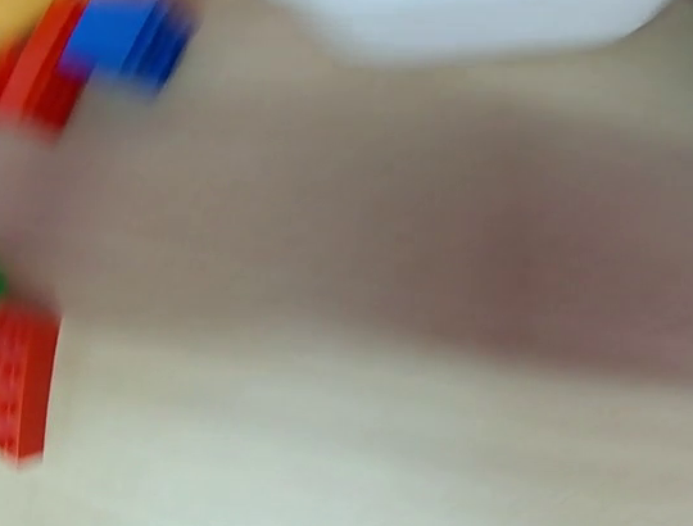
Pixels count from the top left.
* **viewer distance to the point at column 253, row 489:** 18.4 cm
* **range delta the point at column 53, row 241 minus the point at column 481, row 380:** 3.8 cm
* **lens-to-point at column 357, row 515 distance:** 17.7 cm
* **distance camera to the point at column 458, row 384:** 17.6 cm
* **lens-to-point at column 82, row 404 distance:** 20.1 cm
